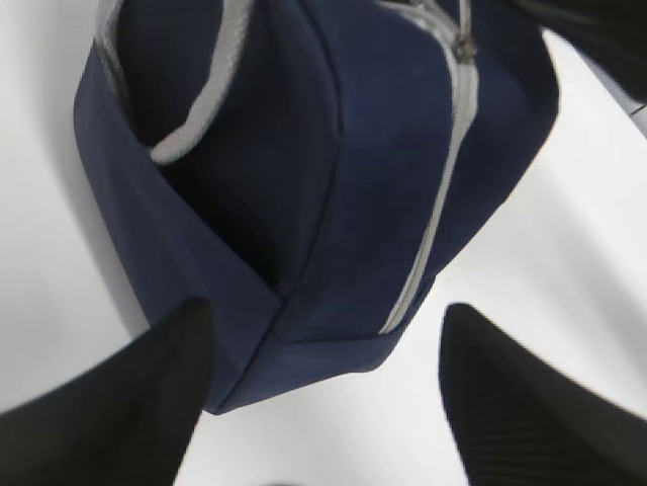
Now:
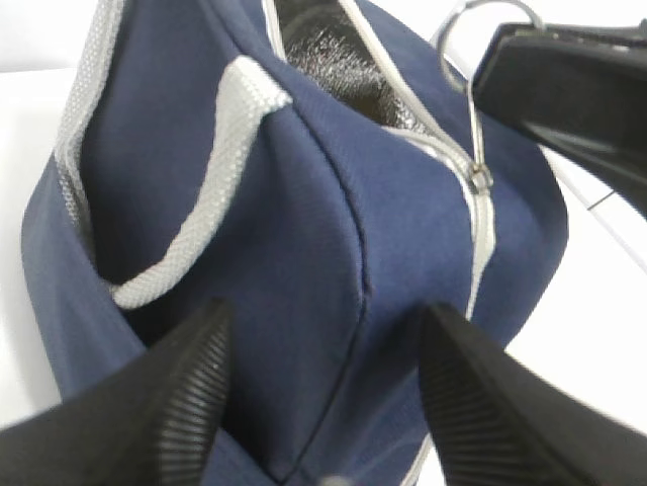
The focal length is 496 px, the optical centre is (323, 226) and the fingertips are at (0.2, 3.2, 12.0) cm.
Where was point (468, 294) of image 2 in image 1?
[446, 152]
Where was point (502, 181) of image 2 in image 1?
[494, 57]
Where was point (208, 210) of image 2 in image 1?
[220, 74]
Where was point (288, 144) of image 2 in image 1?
[281, 9]
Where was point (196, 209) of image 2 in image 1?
[210, 73]
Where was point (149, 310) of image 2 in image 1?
[179, 164]
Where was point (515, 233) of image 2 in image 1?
[500, 102]
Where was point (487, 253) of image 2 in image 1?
[468, 117]
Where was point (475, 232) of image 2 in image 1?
[456, 97]
